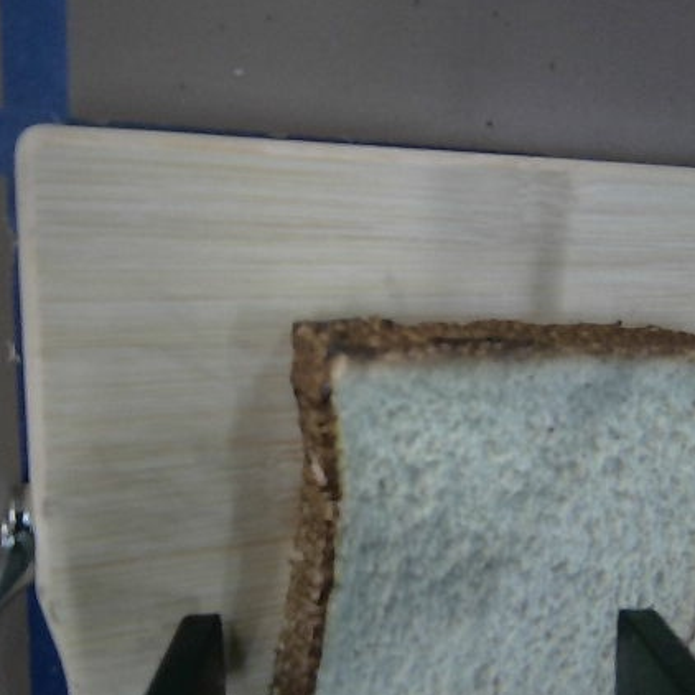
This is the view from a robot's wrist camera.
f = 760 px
1. Where does the bread located at (514,481) sit relative to the end effector, in its frame, along all three axes? No need to be exact.
0.02 m to the right, 0.04 m up, 0.01 m back.
